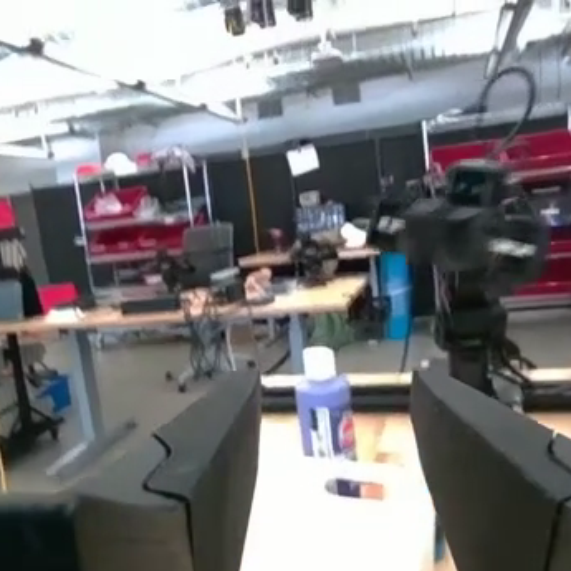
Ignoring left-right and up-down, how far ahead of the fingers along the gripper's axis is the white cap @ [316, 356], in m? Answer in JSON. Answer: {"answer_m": 0.354}
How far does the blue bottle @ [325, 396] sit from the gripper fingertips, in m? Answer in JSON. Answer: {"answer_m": 0.377}
